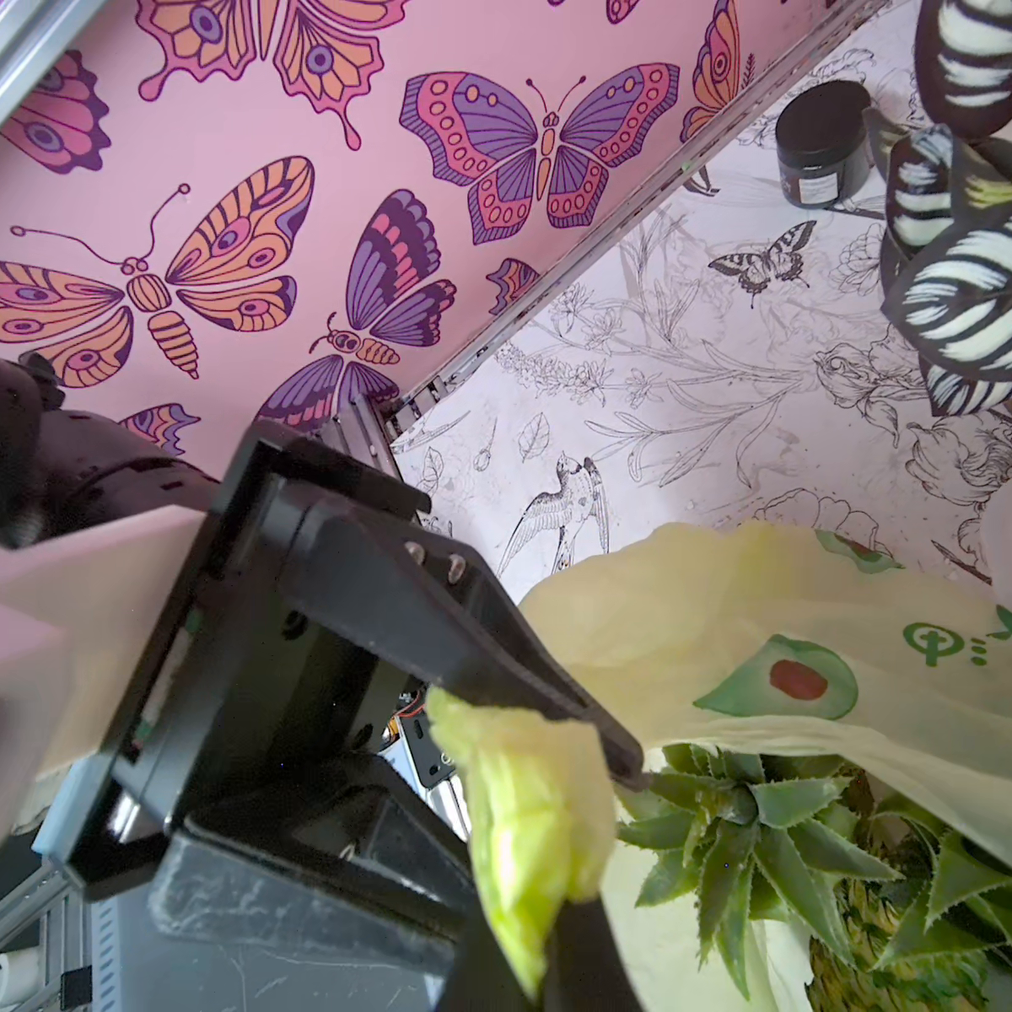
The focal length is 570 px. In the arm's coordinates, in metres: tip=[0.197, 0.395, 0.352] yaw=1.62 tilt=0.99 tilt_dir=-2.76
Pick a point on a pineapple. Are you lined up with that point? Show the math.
Pineapple: pixel (770, 834)
Where the gripper would land if it went straight down: (714, 806)
Error right in the image ~ 0.018 m
Error up in the image ~ -0.008 m
Image right, in the arm's axes = (cos(yaw), sin(yaw)) = (cos(1.62), sin(1.62)) = (-0.049, 0.999)
Image up, in the arm's axes = (-sin(yaw), cos(yaw)) = (-0.999, -0.049)
Move = error right * image right + error up * image up = 0.018 * (-0.049, 0.999) + (-0.008) * (-0.999, -0.049) = (0.007, 0.018) m
New position = tip + move = (0.197, 0.395) + (0.007, 0.018) = (0.204, 0.413) m
Length of the move = sqrt(0.007**2 + 0.018**2) = 0.019 m
Lined up (within 0.02 m)? 0.019 < 0.02, so yes
